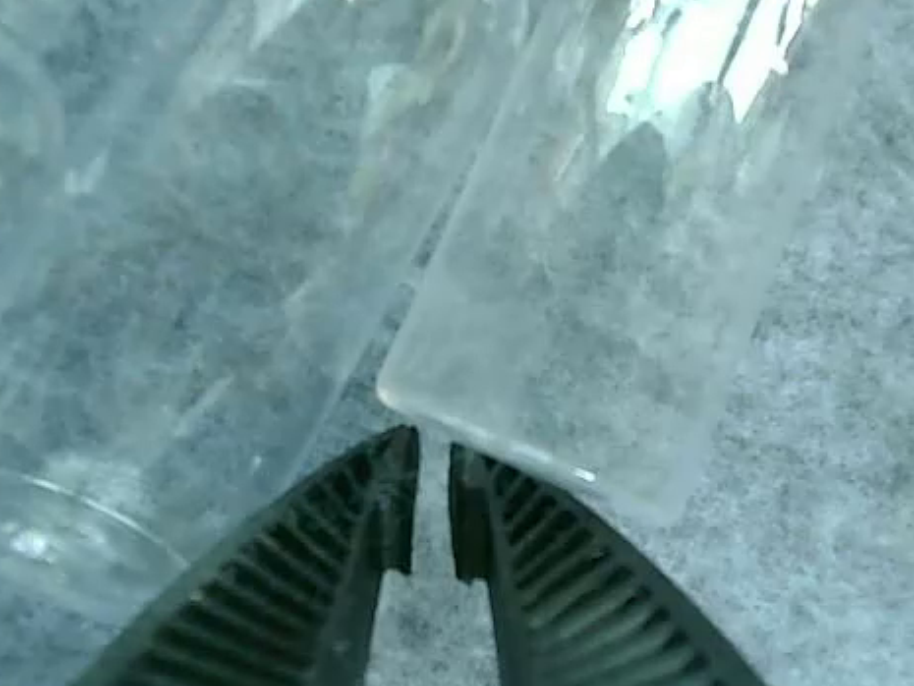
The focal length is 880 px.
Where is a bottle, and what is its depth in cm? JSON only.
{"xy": [572, 341], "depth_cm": 13.5}
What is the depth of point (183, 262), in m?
0.126
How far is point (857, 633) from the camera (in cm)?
14.1
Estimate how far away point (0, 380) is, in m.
0.121
